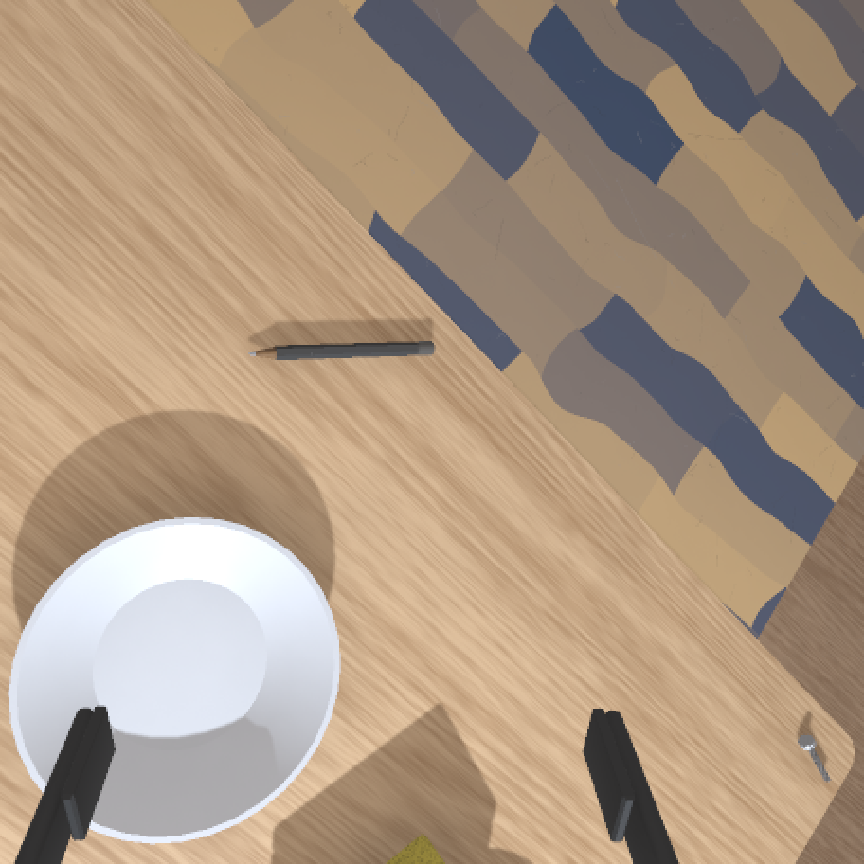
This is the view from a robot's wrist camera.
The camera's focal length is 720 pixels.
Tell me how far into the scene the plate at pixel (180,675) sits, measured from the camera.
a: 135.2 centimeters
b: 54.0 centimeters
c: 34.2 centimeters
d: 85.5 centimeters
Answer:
c: 34.2 centimeters
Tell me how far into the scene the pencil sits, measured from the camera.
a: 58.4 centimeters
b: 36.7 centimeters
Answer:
b: 36.7 centimeters
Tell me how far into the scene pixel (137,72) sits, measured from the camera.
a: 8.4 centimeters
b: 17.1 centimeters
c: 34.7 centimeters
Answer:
c: 34.7 centimeters
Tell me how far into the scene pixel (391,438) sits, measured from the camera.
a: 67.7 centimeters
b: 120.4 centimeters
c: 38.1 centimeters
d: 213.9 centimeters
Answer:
c: 38.1 centimeters
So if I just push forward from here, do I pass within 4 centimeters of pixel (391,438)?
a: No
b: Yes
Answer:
a: No
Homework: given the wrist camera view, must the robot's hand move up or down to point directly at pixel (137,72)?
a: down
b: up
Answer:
b: up
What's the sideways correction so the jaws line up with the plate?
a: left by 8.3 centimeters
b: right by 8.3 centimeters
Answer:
a: left by 8.3 centimeters
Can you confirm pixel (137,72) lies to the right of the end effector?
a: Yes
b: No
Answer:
b: No
